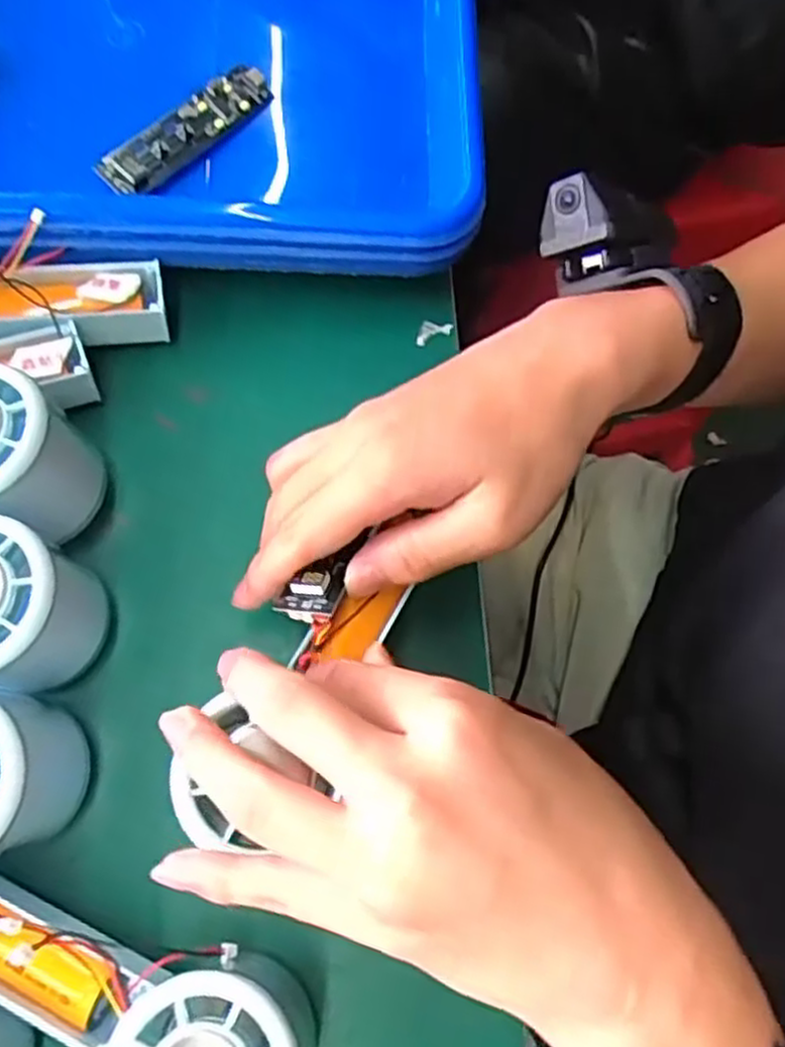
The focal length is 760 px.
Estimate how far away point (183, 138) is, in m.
0.341
